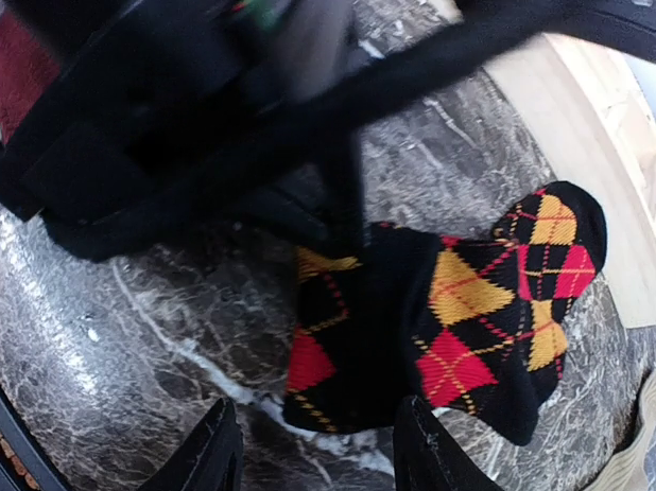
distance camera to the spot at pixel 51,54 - 49 mm
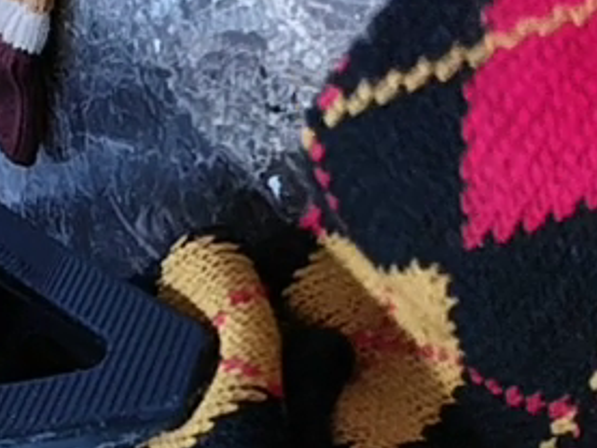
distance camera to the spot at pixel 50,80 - 203 mm
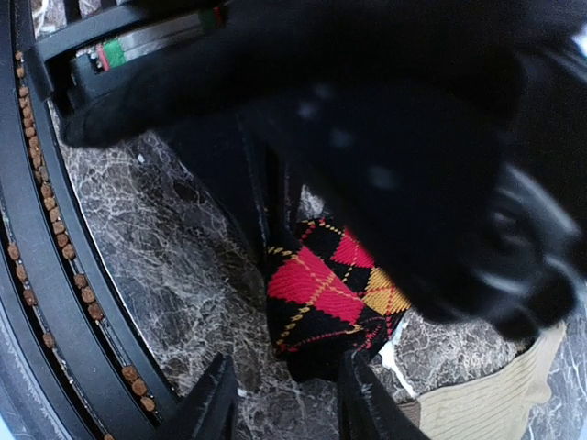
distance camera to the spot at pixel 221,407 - 80 mm
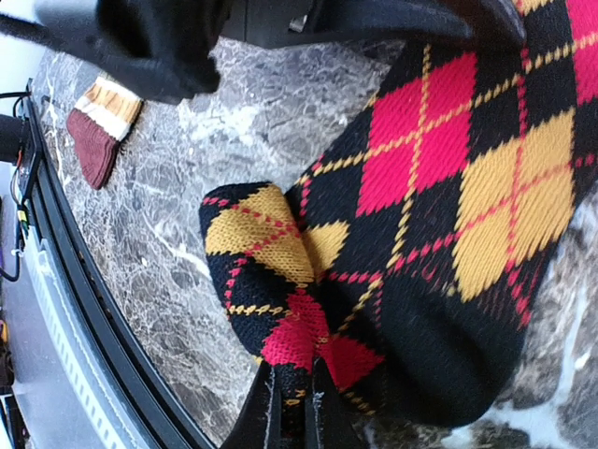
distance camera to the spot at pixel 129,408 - 163 mm
